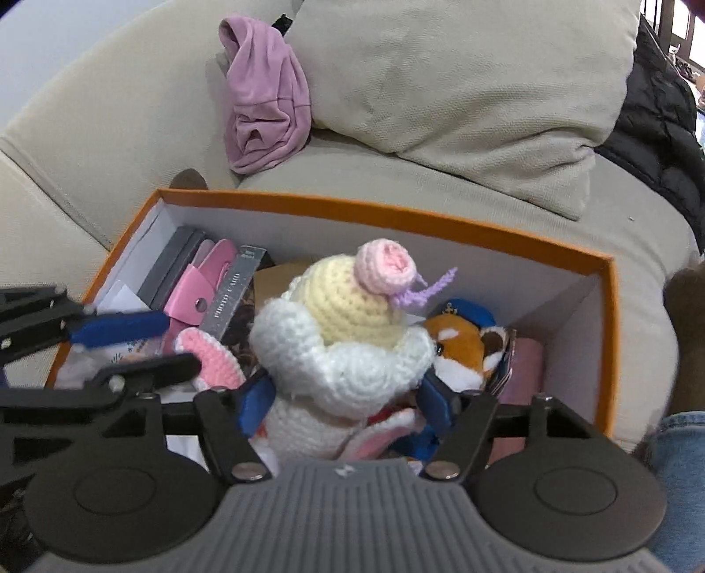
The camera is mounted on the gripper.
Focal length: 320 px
The camera sees the pink case near (206, 282) at a depth of 8.4 in.
Comparing the beige cushion near (463, 79) with the fox plush near (466, 347), the nearer to the camera is the fox plush.
When the purple cloth near (264, 97) and the orange-rimmed box near (396, 216) are compared by camera distance, the farther is the purple cloth.
Looking at point (473, 290) and point (562, 170), what sits nearer the lens is point (473, 290).
The grey photo-card box near (233, 290) lies at roughly 8.4 in from the camera.
